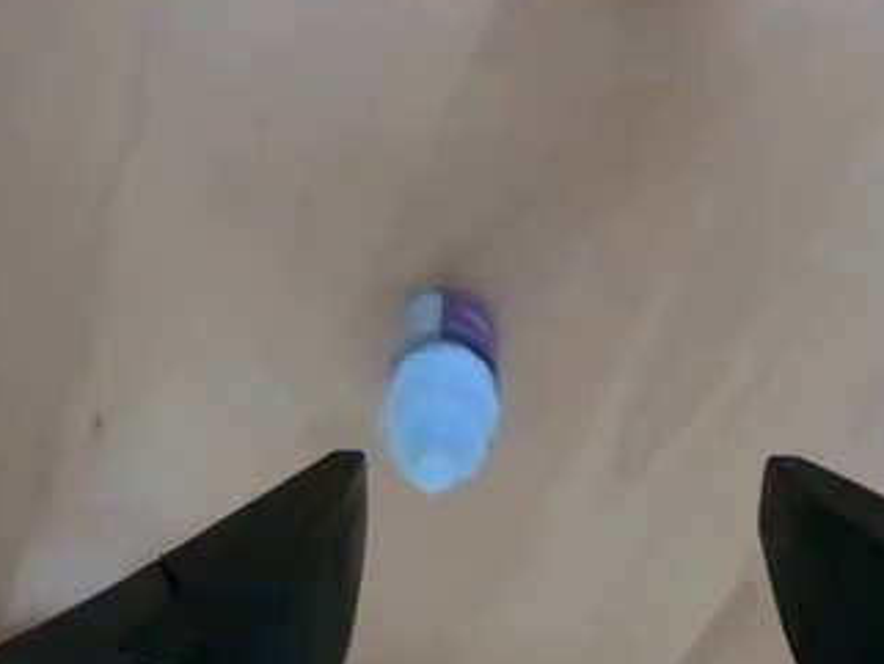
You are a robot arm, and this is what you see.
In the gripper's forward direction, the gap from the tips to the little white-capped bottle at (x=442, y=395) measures 1.1 inches.
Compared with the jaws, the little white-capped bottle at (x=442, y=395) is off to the left.
